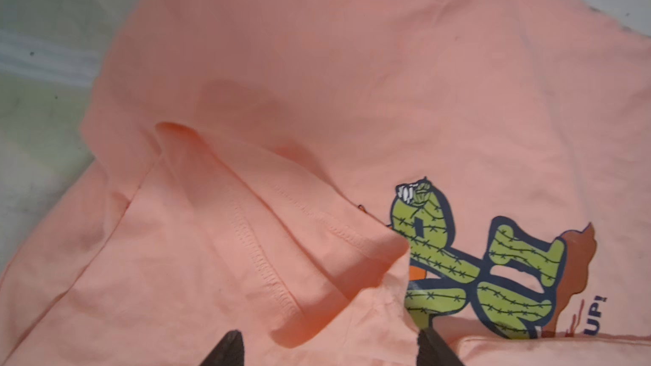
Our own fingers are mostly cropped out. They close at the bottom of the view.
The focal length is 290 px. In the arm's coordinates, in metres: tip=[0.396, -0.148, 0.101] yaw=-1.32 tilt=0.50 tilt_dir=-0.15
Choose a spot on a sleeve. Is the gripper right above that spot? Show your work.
Sleeve: at (288, 249)
Spot straight below the gripper: (300, 271)
Error right in the picture ≈ -0.008 m
Error up in the picture ≈ 0.013 m
Picture right, in the arm's axes = (cos(yaw), sin(yaw)) = (cos(-1.32), sin(-1.32)) = (0.248, -0.969)
Picture up, in the arm's axes = (-sin(yaw), cos(yaw)) = (0.969, 0.248)
Move = error right * picture right + error up * picture up = -0.008 * (0.248, -0.969) + 0.013 * (0.969, 0.248) = (0.011, 0.011) m
New position = tip + move = (0.396, -0.148) + (0.011, 0.011) = (0.407, -0.137) m
Distance to move = sqrt(0.011^2 + 0.011^2) = 0.016 m
Lined up (within 0.02 m)? 0.016 < 0.02, so yes
